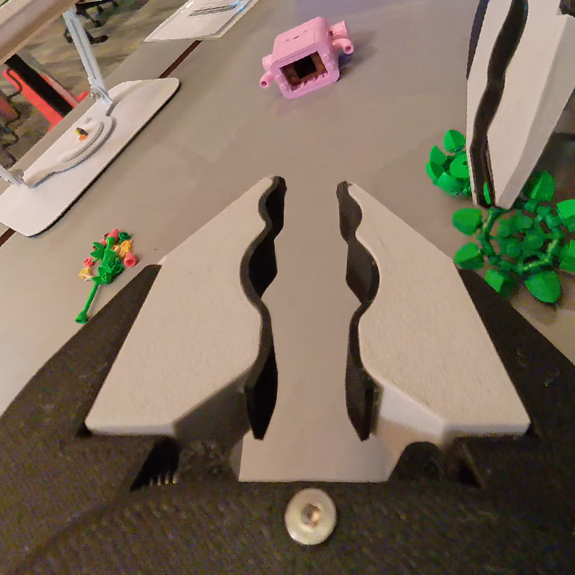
The pink box-shaped build at pixel (308, 61) — depth? A rough figure will do. Don't use digits.
twelve inches
How far off is the small flower stem at pixel (105, 259) from whoever took this picture? A rough figure will do. Don't use digits.
twelve inches
I want the one farther from the camera, the white holder at pixel (86, 152) or the spot at pixel (406, 63).
the white holder at pixel (86, 152)
the spot at pixel (387, 511) or the smaller green leaf rosette at pixel (448, 166) nearer to camera
the spot at pixel (387, 511)
Estimate the distance between the camera and the spot at pixel (207, 377). A rough figure will do. Don't use digits.
three inches
How far is the spot at pixel (440, 272) from where the picture was taken? A rough figure will do. Don't use digits.
four inches
what depth is the spot at pixel (237, 470) at
A rough figure will do. Don't use digits.
eight inches
